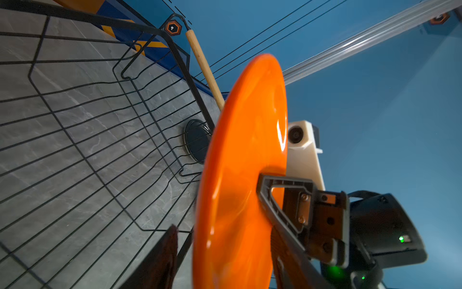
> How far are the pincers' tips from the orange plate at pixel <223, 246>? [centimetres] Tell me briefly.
The orange plate at pixel <223, 246> lies roughly 0.5 centimetres from the fingertips.
